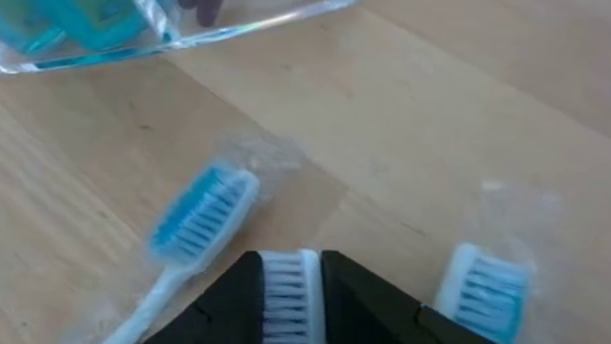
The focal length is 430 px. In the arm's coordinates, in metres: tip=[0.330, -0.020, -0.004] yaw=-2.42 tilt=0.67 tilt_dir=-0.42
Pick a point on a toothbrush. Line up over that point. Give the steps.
Toothbrush: pixel (292, 323)
Where the gripper would land: (290, 265)
Gap right in the image ~ 0.003 m
Gap up in the image ~ -0.013 m
Image right, in the arm's axes = (cos(yaw), sin(yaw)) = (cos(-2.42), sin(-2.42)) = (-0.751, -0.661)
Image up, in the arm's axes = (-sin(yaw), cos(yaw)) = (0.661, -0.751)
Move = gap right * image right + gap up * image up = 0.003 * (-0.751, -0.661) + (-0.013) * (0.661, -0.751) = (-0.011, 0.008) m
New position = tip + move = (0.330, -0.020) + (-0.011, 0.008) = (0.319, -0.012) m
Length of the move = sqrt((-0.011)**2 + 0.008**2) = 0.014 m
Lined up before moving (within 0.02 m)? 0.014 < 0.02, so yes
